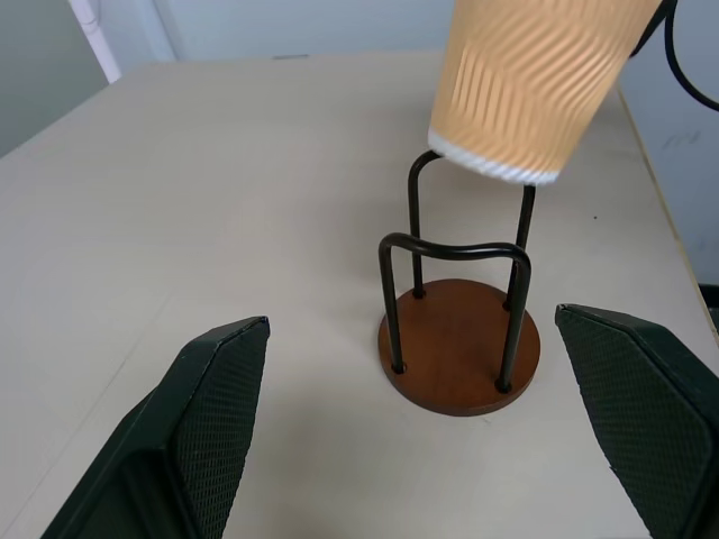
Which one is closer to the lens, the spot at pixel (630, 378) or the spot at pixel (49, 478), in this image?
Of the spot at pixel (630, 378) and the spot at pixel (49, 478), the one in front from the camera's view is the spot at pixel (630, 378).
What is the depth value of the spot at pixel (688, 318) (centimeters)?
The camera sees the spot at pixel (688, 318) at a depth of 28.7 cm.
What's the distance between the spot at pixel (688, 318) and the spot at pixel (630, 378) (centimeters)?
The estimated distance from the spot at pixel (630, 378) to the spot at pixel (688, 318) is 27.1 cm.
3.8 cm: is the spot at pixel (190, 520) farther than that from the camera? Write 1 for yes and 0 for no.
1
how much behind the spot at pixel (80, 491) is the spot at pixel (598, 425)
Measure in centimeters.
The difference in camera distance, the spot at pixel (598, 425) minus the spot at pixel (80, 491), is 3.3 cm.
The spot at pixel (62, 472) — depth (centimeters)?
The distance between the lens and the spot at pixel (62, 472) is 26.6 cm.
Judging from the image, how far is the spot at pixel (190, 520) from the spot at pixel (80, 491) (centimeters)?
The spot at pixel (190, 520) and the spot at pixel (80, 491) are 1.6 cm apart.
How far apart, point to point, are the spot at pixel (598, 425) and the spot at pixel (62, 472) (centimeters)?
Measured in 3D, the distance from the spot at pixel (598, 425) to the spot at pixel (62, 472) is 30.5 cm.
